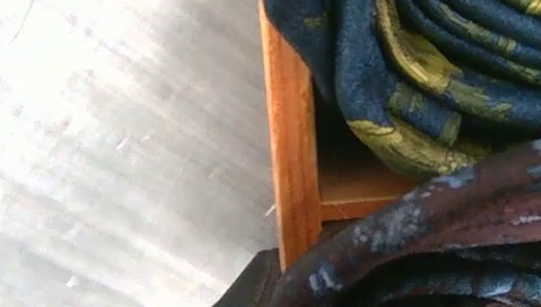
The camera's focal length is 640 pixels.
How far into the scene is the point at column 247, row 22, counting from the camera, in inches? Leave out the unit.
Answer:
5.3
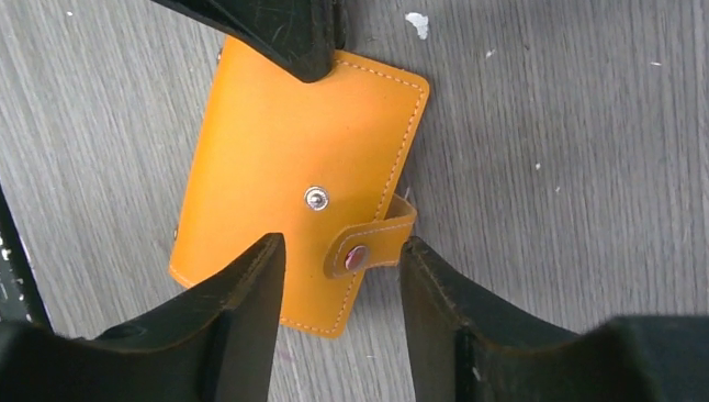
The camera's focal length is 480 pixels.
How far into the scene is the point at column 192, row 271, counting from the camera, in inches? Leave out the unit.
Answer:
7.1
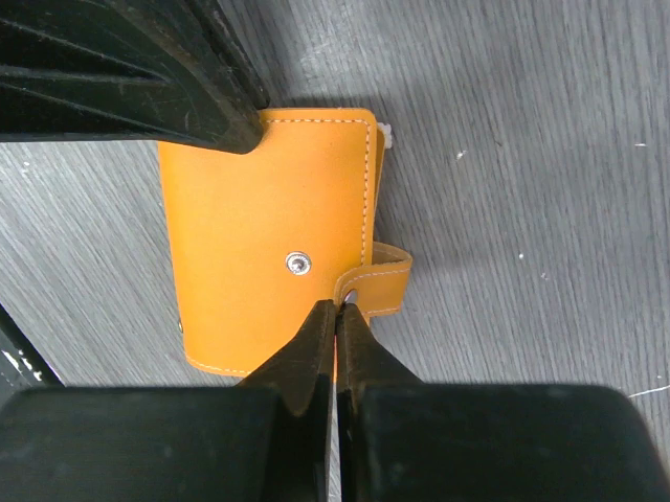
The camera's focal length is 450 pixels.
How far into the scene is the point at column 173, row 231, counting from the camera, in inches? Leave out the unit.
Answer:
6.3
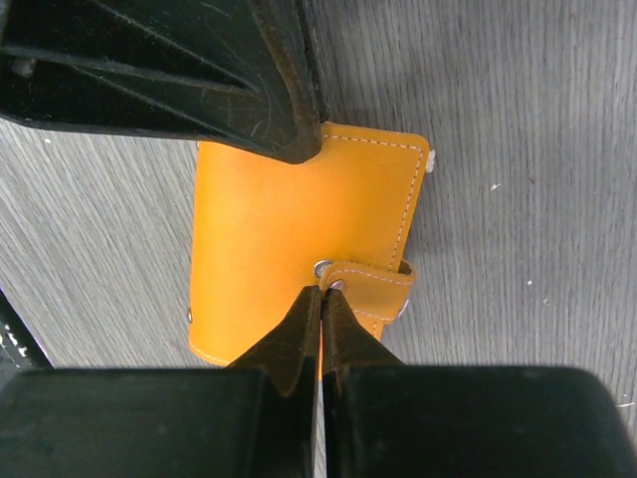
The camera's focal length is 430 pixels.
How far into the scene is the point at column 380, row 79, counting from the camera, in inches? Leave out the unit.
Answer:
5.4
